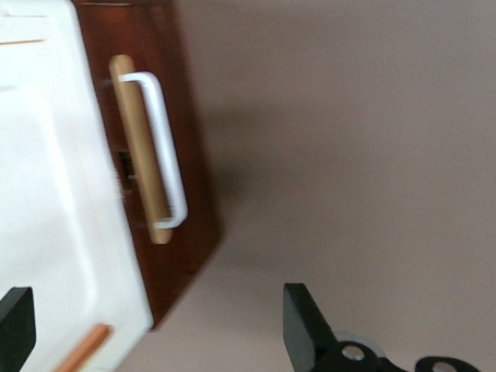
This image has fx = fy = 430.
<question>The white bar handle seen at 149,83 is the target. How far do I shift sideways and vertically to align? Measure in centimeters. Answer in JSON. Positive means right and down.</question>
<answer>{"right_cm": -2.5, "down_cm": -6.0}</answer>
<question>How far forward along the tool axis does the white bar handle seen at 149,83 sit relative to the gripper's fingertips? Measure in centimeters. Answer in JSON.</question>
<answer>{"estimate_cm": 28.0}</answer>
